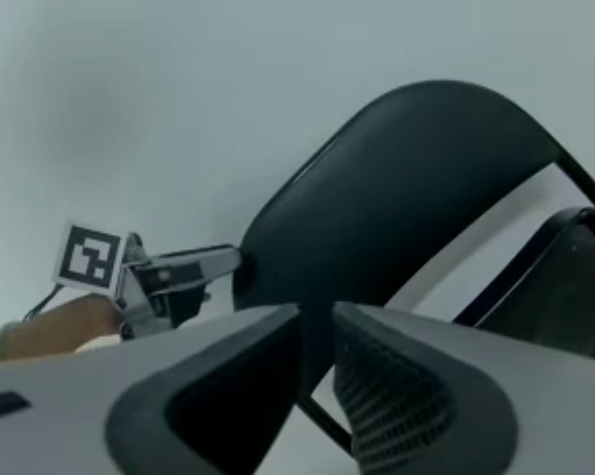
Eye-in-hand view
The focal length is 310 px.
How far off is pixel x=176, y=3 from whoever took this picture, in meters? 0.302 meters
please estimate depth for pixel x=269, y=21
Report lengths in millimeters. 318 millimeters
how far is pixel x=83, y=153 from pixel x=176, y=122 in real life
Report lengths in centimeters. 15.1 centimeters
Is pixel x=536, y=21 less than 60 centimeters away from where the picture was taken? yes
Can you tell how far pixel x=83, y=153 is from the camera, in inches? 15.0 inches
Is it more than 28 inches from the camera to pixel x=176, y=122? no
